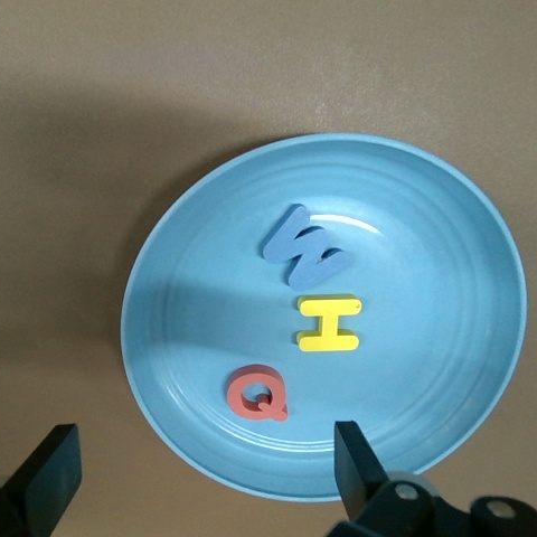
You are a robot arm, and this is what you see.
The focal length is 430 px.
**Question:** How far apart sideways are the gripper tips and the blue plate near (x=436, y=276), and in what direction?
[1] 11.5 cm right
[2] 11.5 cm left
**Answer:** [1]

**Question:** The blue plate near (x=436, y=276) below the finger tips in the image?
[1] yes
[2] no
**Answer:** [2]

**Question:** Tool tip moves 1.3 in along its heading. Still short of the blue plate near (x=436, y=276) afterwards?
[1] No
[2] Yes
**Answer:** [2]

